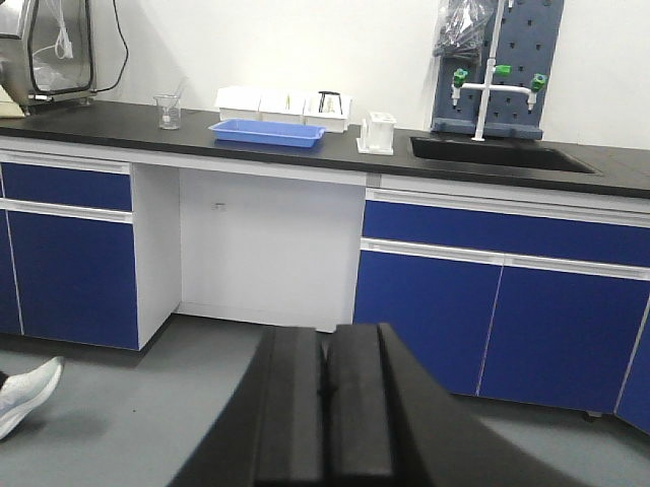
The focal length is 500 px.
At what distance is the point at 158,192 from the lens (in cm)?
163.1

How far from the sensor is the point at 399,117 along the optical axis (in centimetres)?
198.3

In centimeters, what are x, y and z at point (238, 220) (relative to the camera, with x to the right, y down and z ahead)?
(-31.4, -3.1, 181.6)

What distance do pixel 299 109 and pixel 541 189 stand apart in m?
0.86

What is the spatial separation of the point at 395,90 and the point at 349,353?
195.9 cm

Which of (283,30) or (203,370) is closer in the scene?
(203,370)

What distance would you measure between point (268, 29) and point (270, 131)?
53.7 cm

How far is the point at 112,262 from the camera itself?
5.012ft

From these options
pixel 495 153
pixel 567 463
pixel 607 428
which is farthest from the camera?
pixel 495 153

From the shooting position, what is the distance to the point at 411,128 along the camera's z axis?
6.540ft

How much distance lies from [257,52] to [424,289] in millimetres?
1167

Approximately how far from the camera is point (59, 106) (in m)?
1.80

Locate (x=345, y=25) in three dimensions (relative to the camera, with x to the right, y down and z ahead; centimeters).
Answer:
(7.8, -77.0, 190.6)

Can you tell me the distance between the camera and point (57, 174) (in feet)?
4.77

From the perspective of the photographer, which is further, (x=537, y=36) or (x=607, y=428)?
(x=537, y=36)

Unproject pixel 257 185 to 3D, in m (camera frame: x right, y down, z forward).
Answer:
(-0.238, -0.155, 1.765)

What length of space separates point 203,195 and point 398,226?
2.536ft

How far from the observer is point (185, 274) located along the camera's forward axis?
1911 millimetres

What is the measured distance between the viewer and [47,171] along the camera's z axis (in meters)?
1.46

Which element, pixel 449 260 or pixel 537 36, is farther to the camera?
pixel 537 36

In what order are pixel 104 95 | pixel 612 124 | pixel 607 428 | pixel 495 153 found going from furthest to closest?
pixel 104 95, pixel 612 124, pixel 495 153, pixel 607 428

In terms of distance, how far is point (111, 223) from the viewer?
1.49 meters

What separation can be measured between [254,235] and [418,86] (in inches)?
33.48
